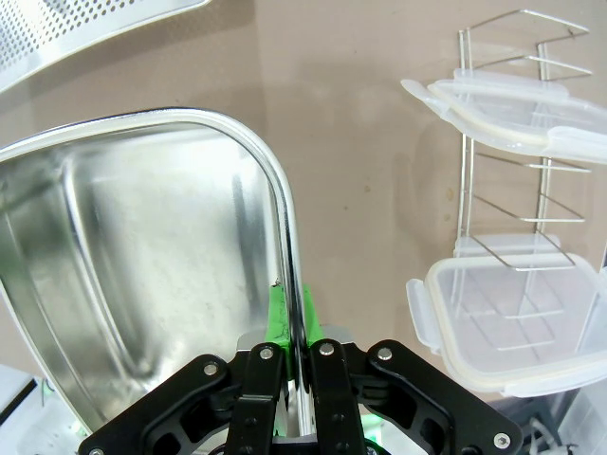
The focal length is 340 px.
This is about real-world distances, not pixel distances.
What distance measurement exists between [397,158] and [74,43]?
14.19 inches

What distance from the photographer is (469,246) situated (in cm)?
31.4

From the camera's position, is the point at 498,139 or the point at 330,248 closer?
the point at 498,139

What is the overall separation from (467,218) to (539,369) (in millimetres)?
162

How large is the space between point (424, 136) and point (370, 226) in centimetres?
9.7

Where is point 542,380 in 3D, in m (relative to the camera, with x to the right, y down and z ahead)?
(0.163, 0.100, 0.183)

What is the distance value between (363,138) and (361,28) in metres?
0.100

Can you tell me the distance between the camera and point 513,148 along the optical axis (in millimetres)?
142

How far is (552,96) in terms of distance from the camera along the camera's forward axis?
0.255 meters

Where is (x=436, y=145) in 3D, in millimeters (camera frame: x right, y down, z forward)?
(119, -80, 289)

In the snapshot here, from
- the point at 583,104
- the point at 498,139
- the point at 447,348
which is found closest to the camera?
the point at 498,139

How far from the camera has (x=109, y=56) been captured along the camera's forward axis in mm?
281

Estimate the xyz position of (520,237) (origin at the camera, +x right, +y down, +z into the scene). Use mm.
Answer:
(222, 3, 309)

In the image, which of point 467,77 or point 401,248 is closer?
point 467,77

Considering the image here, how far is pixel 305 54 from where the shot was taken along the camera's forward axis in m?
0.273

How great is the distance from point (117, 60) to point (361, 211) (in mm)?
290

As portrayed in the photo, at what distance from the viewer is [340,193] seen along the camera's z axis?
31.3 cm

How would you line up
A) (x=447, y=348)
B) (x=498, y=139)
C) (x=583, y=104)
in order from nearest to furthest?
1. (x=498, y=139)
2. (x=447, y=348)
3. (x=583, y=104)

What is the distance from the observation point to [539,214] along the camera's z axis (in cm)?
29.8

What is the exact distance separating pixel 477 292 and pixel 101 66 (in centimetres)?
46.2

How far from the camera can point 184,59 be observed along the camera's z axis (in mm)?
280

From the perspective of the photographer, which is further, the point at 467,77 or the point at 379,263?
the point at 379,263

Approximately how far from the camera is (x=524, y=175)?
0.288 m
